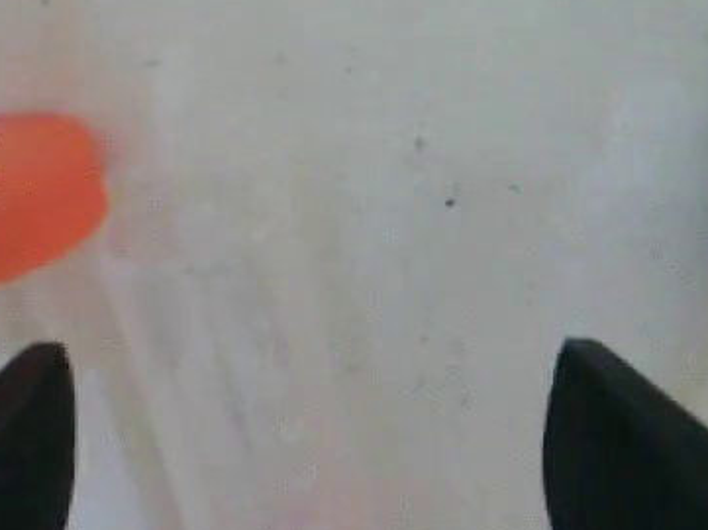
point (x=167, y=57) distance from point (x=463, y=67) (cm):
4.2
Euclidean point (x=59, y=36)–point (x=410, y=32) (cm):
5.0
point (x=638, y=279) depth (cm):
14.6
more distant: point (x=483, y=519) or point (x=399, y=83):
point (x=483, y=519)
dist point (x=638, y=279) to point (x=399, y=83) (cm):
4.6
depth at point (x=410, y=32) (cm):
12.9
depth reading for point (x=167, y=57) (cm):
13.4
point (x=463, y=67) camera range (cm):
13.1
